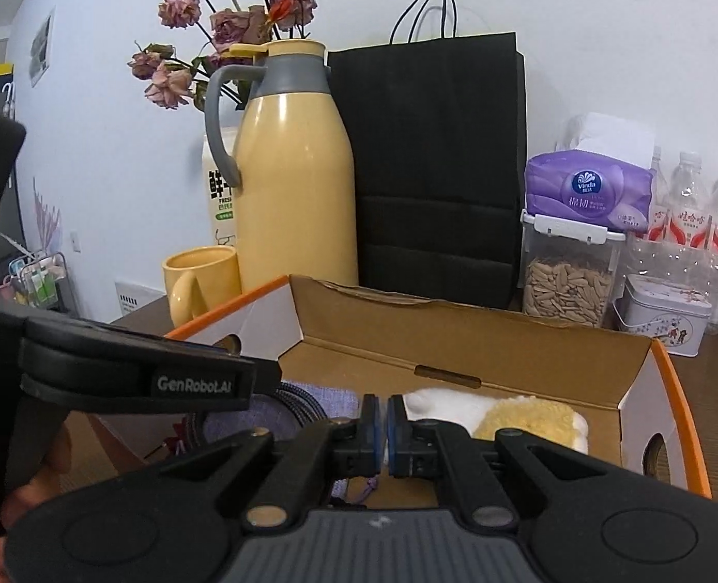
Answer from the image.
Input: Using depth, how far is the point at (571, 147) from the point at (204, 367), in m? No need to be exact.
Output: I get 0.43m.
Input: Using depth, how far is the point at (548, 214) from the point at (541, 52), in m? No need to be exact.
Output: I get 0.25m.
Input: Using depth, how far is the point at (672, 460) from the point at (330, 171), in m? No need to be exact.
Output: I get 0.37m.
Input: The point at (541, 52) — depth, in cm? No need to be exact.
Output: It's roughly 40cm from the lens.
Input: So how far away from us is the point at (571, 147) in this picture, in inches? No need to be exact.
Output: Looks like 15in.
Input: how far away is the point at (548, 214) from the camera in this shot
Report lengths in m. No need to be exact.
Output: Its depth is about 0.36m.
